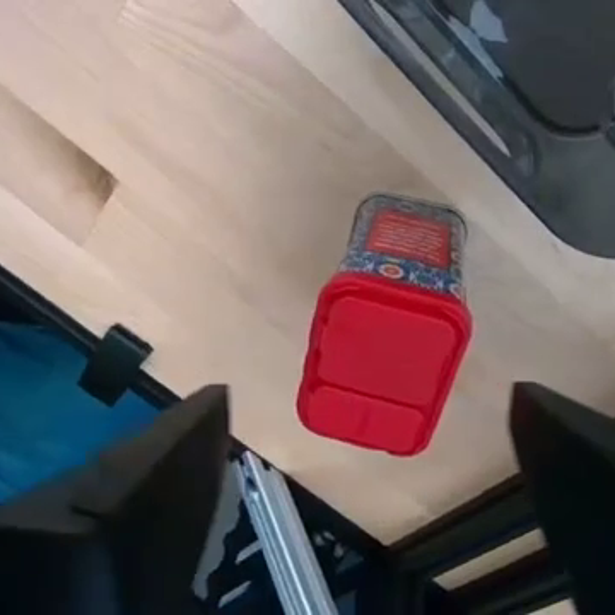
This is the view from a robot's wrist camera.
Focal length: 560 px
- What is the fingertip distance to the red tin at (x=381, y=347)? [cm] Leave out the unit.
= 6.3
